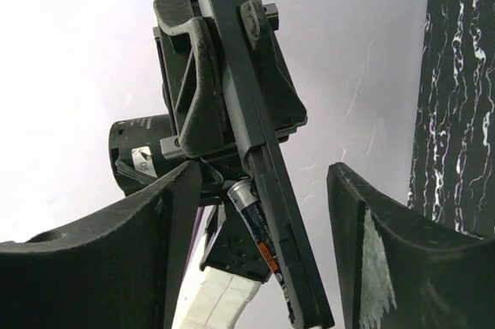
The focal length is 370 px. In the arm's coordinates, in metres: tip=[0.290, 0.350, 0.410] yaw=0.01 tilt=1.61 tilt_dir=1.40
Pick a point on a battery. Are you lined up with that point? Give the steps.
Battery: pixel (244, 191)
Spot straight below the gripper: right of the image
Gap right in the image ≈ 0.004 m
Gap up in the image ≈ -0.015 m
Image right, in the arm's axes = (cos(yaw), sin(yaw)) = (cos(0.01), sin(0.01)) = (1.000, 0.010)
Image up, in the arm's axes = (-sin(yaw), cos(yaw)) = (-0.010, 1.000)
Move = gap right × image right + gap up × image up = 0.004 × (1.000, 0.010) + (-0.015) × (-0.010, 1.000) = (0.004, -0.015) m
Target = tip + move = (0.290, 0.350) + (0.004, -0.015) = (0.294, 0.335) m
Distance to move = √(0.004² + (-0.015)²) = 0.016 m
Lined up (within 0.02 m)? 0.016 < 0.02, so yes
